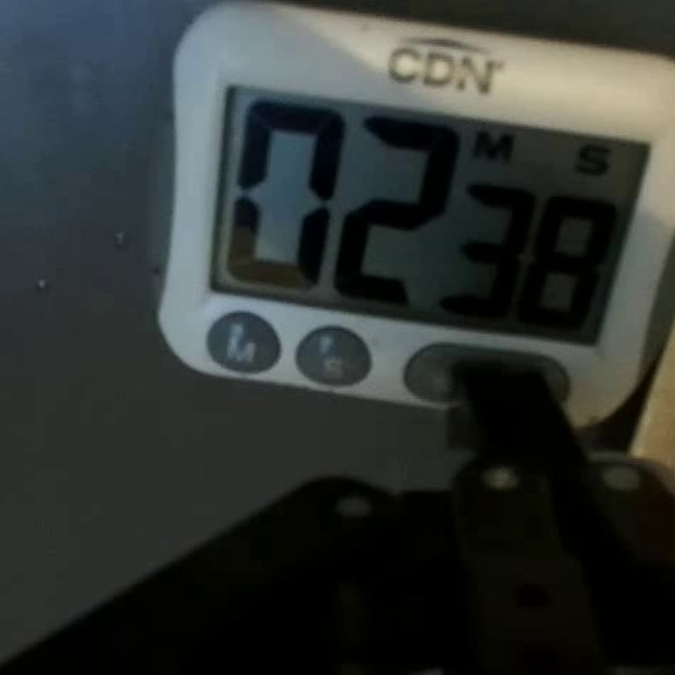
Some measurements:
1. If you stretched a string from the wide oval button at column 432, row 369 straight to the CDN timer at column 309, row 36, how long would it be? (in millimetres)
Around 56 mm.
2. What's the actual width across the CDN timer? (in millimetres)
Around 77 mm, I'd say.
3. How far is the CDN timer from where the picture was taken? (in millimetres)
That's 152 mm.
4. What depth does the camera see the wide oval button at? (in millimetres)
I'd say 170 mm.
